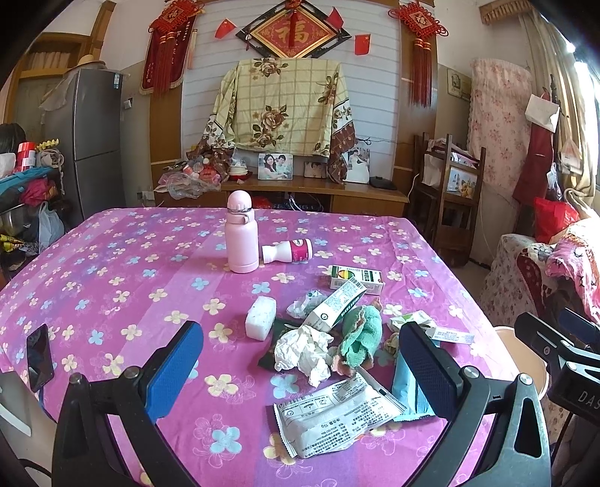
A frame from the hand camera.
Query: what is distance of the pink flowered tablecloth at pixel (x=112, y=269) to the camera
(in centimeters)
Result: approximately 44.4 centimeters
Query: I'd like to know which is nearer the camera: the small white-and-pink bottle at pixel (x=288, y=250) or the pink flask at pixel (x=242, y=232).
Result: the pink flask
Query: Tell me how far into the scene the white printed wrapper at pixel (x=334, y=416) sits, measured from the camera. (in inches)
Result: approximately 7.9 inches
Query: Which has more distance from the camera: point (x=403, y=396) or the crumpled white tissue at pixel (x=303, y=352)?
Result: the crumpled white tissue at pixel (x=303, y=352)
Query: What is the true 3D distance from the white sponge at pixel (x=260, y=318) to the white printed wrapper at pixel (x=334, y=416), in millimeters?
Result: approximately 169 millimeters
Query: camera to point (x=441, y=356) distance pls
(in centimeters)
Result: approximately 7.2 centimeters
